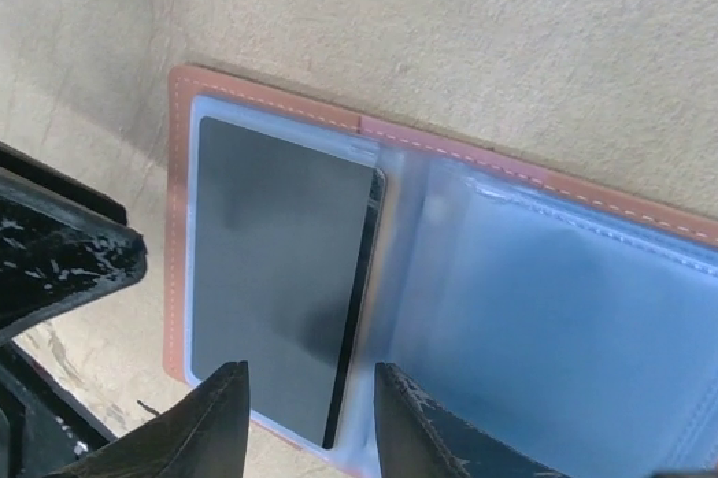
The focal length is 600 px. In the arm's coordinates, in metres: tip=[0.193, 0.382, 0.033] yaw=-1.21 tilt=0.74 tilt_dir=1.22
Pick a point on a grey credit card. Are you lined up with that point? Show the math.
Grey credit card: at (287, 199)
Where the gripper would land if lowered vertically: (339, 358)
Error right in the image ≈ -0.015 m
Error up in the image ≈ 0.042 m
Image right, in the arm's axes = (cos(yaw), sin(yaw)) = (cos(-1.21), sin(-1.21)) = (0.353, -0.936)
Image up, in the arm's axes = (-sin(yaw), cos(yaw)) = (0.936, 0.353)
Move = error right × image right + error up × image up = -0.015 × (0.353, -0.936) + 0.042 × (0.936, 0.353) = (0.034, 0.029) m
New position = tip + move = (0.193, 0.382) + (0.034, 0.029) = (0.227, 0.411) m
Length of the move = √(0.034² + 0.029²) = 0.045 m
Lined up (within 0.02 m)? 0.045 ≥ 0.02, so no
